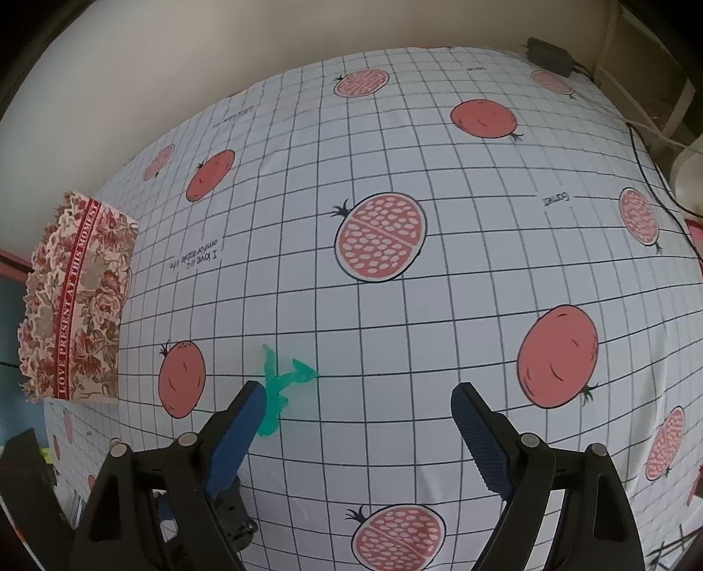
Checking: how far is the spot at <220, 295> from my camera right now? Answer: 21.9 centimeters
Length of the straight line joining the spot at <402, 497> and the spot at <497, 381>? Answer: 10.2 centimeters
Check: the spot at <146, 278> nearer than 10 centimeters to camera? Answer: no
